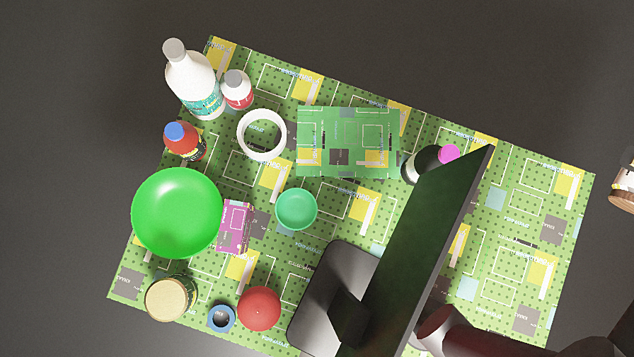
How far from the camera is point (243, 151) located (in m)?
1.027

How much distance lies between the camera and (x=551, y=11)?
1817mm

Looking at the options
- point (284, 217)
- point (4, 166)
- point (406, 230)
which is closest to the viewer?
point (406, 230)

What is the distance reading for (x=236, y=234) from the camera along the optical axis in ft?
2.800

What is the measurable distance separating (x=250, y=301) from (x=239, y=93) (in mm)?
369

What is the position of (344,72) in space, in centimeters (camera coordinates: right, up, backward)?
(9.2, 34.9, -175.9)

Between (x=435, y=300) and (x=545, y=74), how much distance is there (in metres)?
1.125

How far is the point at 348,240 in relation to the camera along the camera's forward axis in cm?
103.4

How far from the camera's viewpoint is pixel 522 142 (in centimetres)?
176.4

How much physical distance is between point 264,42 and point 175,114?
0.376 m

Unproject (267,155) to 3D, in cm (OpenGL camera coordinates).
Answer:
(-9.3, 4.3, -99.5)

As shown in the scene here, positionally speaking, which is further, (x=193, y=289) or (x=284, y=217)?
(x=284, y=217)

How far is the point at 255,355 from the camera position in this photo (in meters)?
1.650

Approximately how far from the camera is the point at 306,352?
0.998 meters

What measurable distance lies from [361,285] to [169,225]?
1.259 ft

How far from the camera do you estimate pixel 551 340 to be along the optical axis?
1.701 meters

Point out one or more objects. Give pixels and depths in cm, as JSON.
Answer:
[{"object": "can", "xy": [170, 297], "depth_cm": 89.9}, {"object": "bottle", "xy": [193, 81], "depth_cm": 83.3}]
